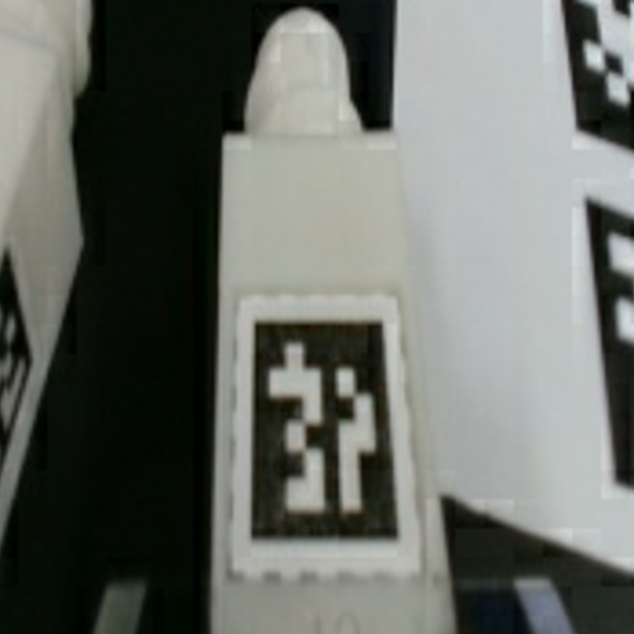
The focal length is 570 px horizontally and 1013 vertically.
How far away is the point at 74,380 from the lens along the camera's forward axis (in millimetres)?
112

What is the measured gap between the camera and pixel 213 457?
0.112 metres

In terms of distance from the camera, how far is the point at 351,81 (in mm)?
156

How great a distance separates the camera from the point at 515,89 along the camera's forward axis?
0.551ft

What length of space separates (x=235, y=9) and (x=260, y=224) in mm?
83

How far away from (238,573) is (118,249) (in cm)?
7.1

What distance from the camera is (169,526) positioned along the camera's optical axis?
0.348 ft

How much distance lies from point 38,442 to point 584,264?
0.129m

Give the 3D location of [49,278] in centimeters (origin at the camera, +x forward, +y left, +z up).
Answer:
(10.6, 5.0, 0.4)

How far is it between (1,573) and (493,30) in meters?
0.151

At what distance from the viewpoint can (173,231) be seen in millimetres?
128

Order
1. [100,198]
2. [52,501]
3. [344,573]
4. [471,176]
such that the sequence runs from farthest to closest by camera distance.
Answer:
1. [471,176]
2. [100,198]
3. [52,501]
4. [344,573]

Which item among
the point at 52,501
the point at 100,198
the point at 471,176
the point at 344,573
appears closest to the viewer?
the point at 344,573

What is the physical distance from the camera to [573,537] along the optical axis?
0.123 metres

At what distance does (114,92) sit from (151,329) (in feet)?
0.133

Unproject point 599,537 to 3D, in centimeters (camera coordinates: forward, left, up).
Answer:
(12.4, -5.9, -2.6)

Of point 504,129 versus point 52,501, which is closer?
point 52,501

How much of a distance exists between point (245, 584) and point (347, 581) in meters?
0.012

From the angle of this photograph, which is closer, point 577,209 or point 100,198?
point 100,198

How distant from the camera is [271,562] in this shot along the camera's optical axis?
0.068 meters

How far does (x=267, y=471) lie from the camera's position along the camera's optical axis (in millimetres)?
72

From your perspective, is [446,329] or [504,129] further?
[504,129]

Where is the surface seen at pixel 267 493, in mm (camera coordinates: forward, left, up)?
(71, 6, -12)
